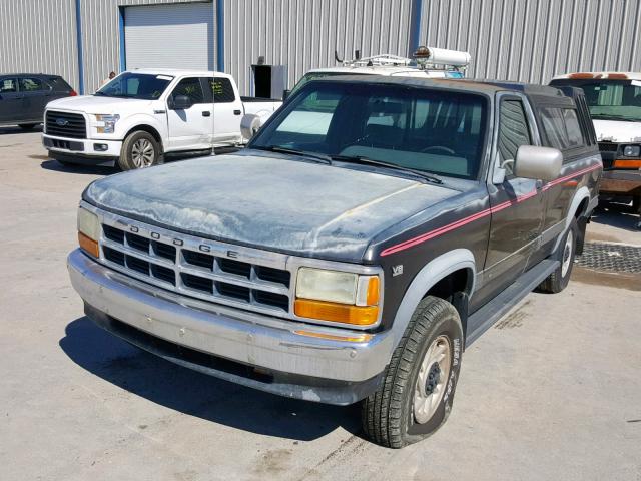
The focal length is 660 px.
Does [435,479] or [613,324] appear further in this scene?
[613,324]

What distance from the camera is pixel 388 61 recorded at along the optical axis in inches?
451

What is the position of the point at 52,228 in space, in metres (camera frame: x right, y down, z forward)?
(-3.16, -0.14, 7.84)

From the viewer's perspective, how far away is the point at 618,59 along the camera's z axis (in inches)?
525

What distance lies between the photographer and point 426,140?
164 inches

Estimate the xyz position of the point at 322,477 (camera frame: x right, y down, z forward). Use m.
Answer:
(0.01, 1.14, 3.20)

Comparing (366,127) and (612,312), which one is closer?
(366,127)

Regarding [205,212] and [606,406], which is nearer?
[205,212]

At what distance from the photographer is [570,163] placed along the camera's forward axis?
5453mm

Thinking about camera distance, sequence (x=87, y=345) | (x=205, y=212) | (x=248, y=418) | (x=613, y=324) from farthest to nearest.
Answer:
(x=613, y=324), (x=87, y=345), (x=248, y=418), (x=205, y=212)

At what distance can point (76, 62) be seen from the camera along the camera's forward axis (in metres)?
24.6

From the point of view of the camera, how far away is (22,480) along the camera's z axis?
308 cm

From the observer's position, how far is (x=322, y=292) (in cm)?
288

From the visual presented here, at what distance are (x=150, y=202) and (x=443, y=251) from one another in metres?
1.49

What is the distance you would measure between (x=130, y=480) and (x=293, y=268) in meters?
1.29

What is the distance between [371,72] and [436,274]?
6919mm

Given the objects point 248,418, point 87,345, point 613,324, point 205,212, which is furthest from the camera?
point 613,324

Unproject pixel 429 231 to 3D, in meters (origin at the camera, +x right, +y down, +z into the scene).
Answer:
(0.52, -0.04, 3.21)

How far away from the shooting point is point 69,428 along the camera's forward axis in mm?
3533

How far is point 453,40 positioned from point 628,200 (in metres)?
6.82

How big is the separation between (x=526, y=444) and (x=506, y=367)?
41.5 inches

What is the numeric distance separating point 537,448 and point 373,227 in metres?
1.61

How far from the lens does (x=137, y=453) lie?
3.33 m
